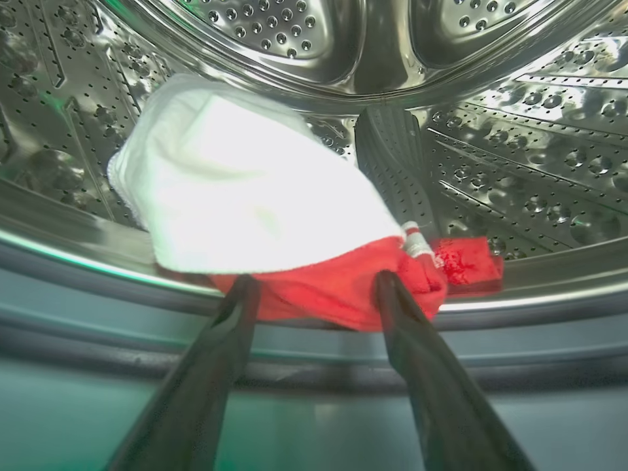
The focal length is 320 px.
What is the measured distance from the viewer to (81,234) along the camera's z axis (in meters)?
0.12

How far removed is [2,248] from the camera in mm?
108

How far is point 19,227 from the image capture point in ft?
0.38

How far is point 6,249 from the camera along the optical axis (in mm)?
108
